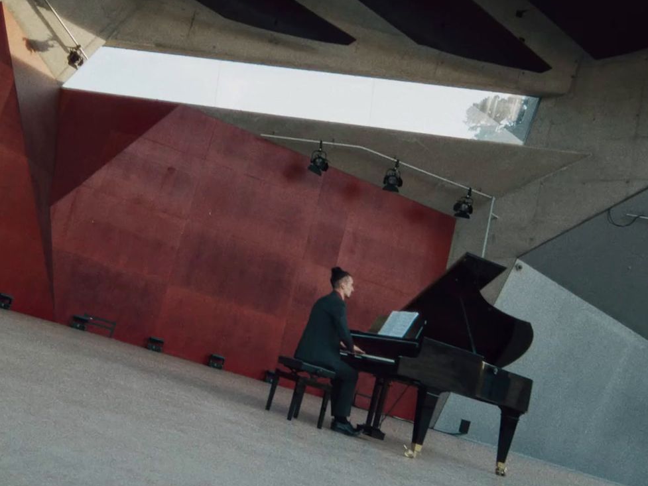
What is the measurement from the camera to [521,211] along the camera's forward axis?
10.5 metres

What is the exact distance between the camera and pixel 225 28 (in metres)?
10.6

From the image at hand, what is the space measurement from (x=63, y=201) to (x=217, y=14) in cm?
364

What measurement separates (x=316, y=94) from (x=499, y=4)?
2.92m

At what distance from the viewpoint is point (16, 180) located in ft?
31.7

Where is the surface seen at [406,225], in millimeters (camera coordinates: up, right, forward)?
(304, 1408, 11845)

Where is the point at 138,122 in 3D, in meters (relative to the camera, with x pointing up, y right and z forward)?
(1.80, -2.79, 10.46)

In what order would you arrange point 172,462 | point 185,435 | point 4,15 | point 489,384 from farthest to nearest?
1. point 4,15
2. point 489,384
3. point 185,435
4. point 172,462

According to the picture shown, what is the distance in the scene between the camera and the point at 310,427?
4874 millimetres

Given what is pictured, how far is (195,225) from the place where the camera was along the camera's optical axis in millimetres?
10696

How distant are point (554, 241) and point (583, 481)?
372cm

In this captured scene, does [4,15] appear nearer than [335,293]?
No

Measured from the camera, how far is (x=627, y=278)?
9.65m

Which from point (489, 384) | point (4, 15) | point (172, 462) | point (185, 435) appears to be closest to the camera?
point (172, 462)

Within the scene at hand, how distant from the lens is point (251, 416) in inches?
178

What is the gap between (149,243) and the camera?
1042 cm

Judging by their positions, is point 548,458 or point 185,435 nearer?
point 185,435

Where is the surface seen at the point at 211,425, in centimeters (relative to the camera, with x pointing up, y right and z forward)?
(-91, -56, 346)

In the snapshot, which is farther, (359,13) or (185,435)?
(359,13)

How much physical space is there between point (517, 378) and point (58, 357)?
3272 mm

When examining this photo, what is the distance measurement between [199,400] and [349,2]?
24.6ft

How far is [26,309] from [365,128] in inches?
215

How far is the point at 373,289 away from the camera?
1145 centimetres
